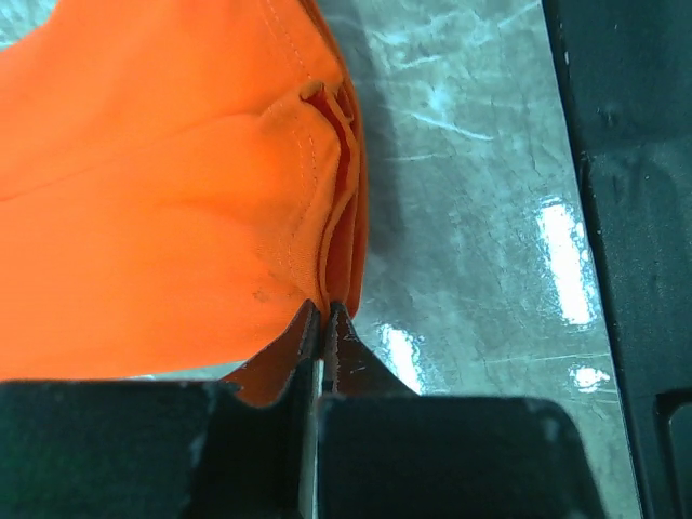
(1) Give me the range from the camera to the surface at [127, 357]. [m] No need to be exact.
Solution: roughly 0.24m
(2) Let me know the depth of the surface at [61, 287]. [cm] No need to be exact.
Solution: roughly 25cm
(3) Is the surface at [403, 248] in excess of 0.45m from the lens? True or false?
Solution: false
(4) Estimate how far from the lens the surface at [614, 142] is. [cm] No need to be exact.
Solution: roughly 17cm
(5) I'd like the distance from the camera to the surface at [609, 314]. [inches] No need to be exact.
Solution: roughly 7in
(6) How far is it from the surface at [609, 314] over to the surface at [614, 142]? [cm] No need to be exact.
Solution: roughly 7cm
